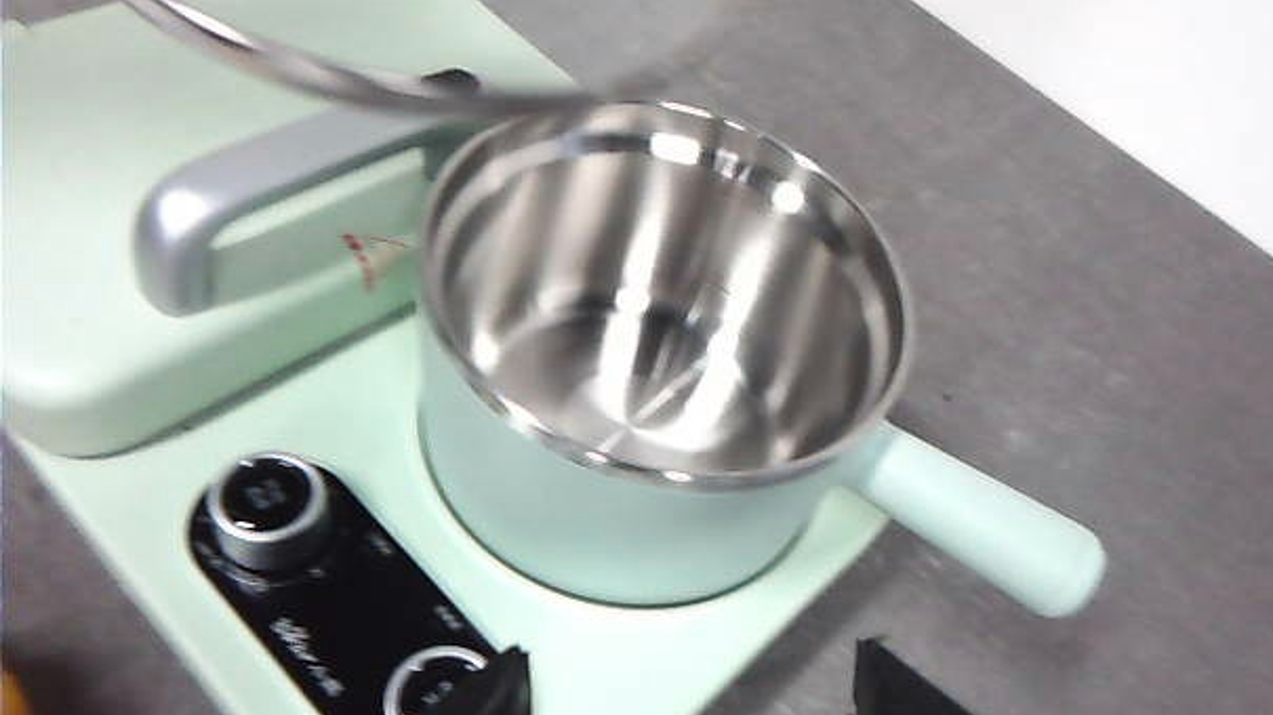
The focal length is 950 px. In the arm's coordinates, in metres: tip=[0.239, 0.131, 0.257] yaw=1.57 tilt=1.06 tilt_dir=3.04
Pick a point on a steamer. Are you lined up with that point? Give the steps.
Steamer: pixel (661, 308)
Where the gripper would land if lowered straight down: below the image
Offset right in the image ≈ 0.014 m
Offset up in the image ≈ 0.221 m
Image right, in the arm's axes = (cos(yaw), sin(yaw)) = (cos(1.57), sin(1.57)) = (0.001, 1.000)
Image up, in the arm's axes = (-sin(yaw), cos(yaw)) = (-1.000, 0.001)
Move = offset right · image right + offset up · image up = 0.014 · (0.001, 1.000) + 0.221 · (-1.000, 0.001) = (-0.221, 0.014) m
New position = tip + move = (0.239, 0.131) + (-0.221, 0.014) = (0.018, 0.145) m
Length of the move = √((-0.221)² + 0.014²) = 0.221 m
Lined up (within 0.02 m)? 0.221 ≥ 0.02, so no
